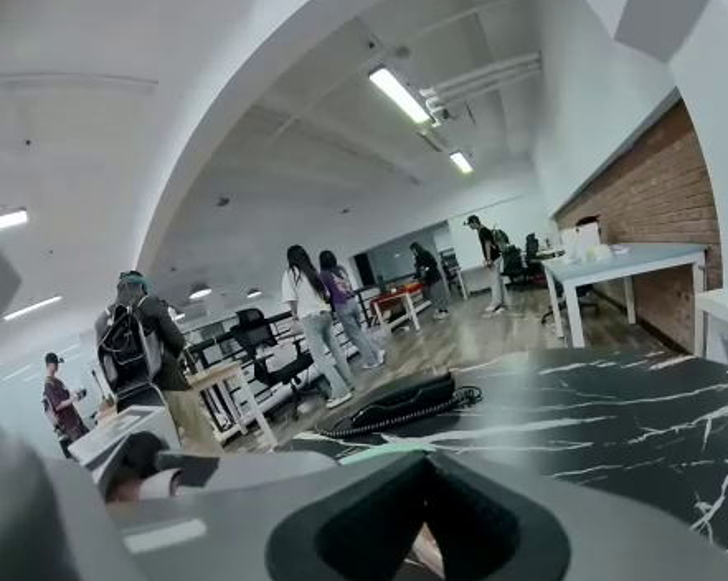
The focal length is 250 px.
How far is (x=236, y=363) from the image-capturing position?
1.778 metres

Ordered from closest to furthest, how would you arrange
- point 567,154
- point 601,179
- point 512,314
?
point 601,179 → point 567,154 → point 512,314

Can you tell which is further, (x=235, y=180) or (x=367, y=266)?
(x=367, y=266)

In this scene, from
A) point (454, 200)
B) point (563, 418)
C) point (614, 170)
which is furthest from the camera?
point (454, 200)

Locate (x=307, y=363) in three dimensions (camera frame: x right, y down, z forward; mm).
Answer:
(-595, 736, 2518)

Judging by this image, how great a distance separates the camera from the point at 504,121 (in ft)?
10.987

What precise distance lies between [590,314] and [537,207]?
3617mm

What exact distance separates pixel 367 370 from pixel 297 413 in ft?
3.193

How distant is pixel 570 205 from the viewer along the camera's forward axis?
9.692ft

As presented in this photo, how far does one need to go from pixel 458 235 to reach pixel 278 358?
443.7 centimetres

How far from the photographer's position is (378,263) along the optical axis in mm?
5542

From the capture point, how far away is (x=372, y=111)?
10.380 feet

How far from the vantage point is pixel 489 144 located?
162.51 inches

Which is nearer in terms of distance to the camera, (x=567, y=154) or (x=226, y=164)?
(x=567, y=154)

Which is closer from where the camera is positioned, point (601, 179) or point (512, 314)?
point (601, 179)

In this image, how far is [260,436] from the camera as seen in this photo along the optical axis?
2099 mm

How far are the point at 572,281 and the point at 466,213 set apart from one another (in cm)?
473.2

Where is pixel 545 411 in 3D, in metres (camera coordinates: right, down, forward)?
(0.224, 0.151, 0.231)

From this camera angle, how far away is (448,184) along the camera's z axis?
522.1cm

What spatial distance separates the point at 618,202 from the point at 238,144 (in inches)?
165.29

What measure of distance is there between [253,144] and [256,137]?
137 mm

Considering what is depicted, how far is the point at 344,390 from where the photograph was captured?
2.357 meters

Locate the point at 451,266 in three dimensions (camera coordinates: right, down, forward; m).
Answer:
(1.924, -0.575, 5.319)
